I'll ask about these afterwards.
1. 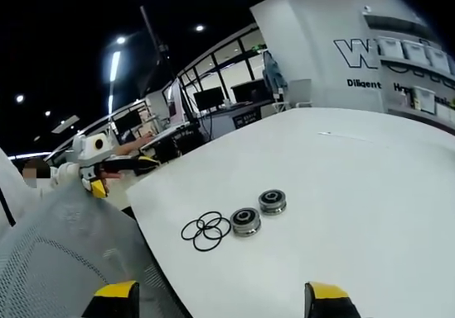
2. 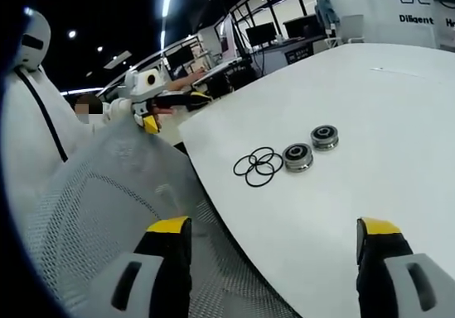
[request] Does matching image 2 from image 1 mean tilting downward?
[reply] yes
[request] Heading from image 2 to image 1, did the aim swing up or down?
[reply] up
